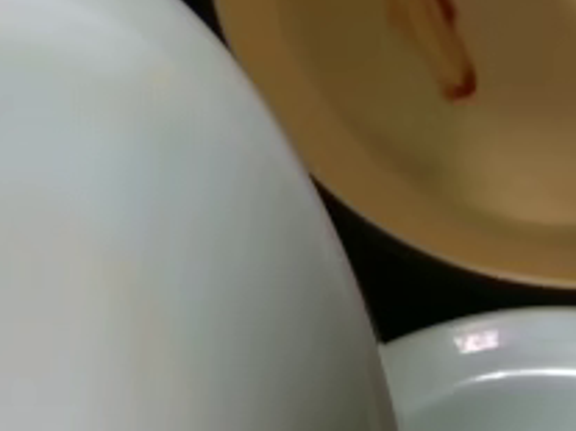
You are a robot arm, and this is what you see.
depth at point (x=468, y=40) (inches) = 9.0
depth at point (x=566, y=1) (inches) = 8.7
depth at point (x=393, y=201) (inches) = 8.7
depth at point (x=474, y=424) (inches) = 8.2
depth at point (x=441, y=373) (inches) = 8.2
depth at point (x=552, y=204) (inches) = 8.6
